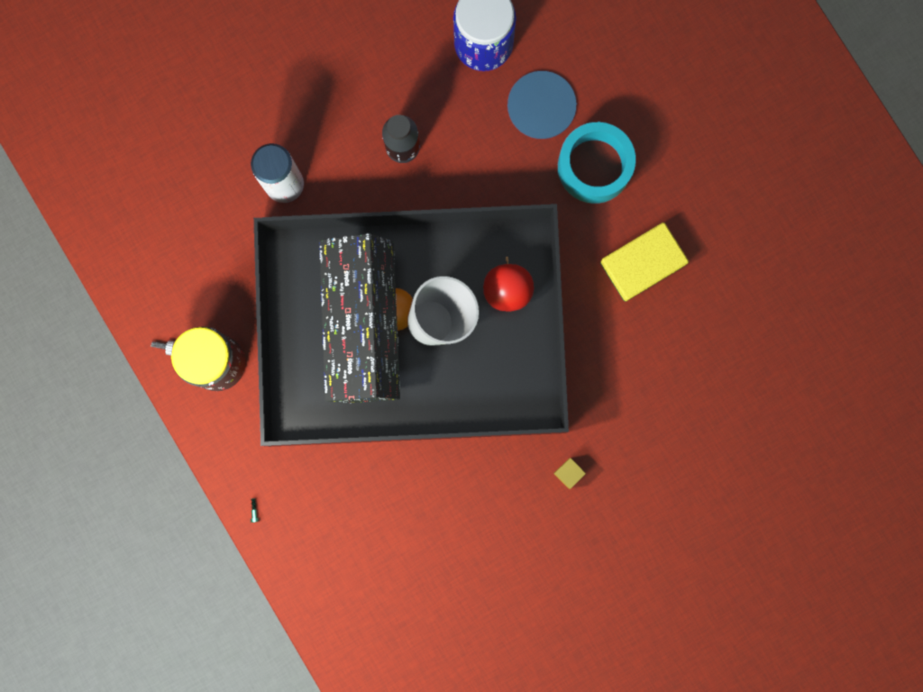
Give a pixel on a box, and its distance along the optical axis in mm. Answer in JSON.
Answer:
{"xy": [359, 319], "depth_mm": 1758}

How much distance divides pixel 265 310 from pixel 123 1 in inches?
19.03

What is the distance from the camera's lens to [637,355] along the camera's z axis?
6.166 feet

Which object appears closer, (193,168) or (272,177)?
(272,177)

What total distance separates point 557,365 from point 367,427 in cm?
27.1

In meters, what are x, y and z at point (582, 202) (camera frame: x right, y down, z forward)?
(0.166, -0.197, 1.899)

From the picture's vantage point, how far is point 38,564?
271.1cm

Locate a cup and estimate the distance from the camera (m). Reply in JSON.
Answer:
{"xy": [443, 312], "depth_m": 1.843}

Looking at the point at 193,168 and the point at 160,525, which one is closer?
the point at 193,168

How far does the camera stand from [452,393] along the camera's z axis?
1.87 m

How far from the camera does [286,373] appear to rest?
6.158 feet

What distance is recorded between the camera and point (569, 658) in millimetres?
1844

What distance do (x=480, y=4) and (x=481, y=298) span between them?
1.274 feet

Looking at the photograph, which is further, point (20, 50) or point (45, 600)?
point (45, 600)

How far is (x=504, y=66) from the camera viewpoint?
6.287ft

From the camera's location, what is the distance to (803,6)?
6.305 ft

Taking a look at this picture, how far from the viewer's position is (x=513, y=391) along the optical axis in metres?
1.87

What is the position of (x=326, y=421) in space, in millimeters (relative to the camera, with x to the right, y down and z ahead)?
(-182, 102, 1871)

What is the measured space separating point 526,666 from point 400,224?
619 mm
